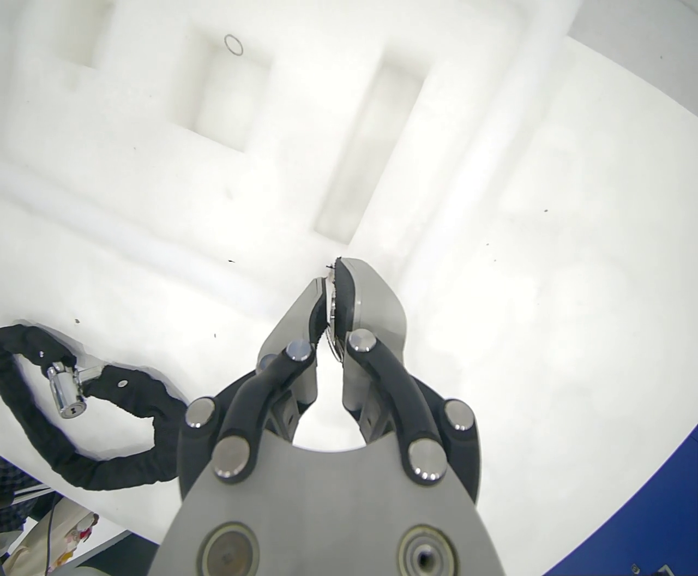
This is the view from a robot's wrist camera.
point [67, 327] distance to camera:
22 cm
point [225, 40]–the key at [330, 322] distance:
15 cm
the key at [330, 322]-point [554, 243] closer to camera:
The key at [330, 322]
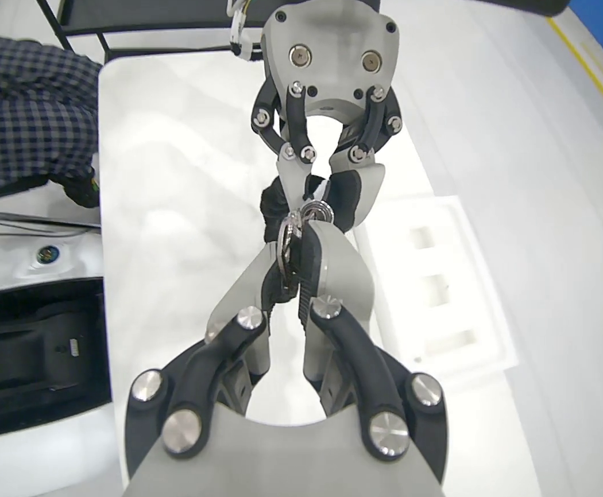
the key at [287, 245] distance to camera:
12 cm
point [38, 50]–the key at [287, 245] distance:
84 cm
point [314, 455]-point [411, 202] closer to camera:
Point [314, 455]
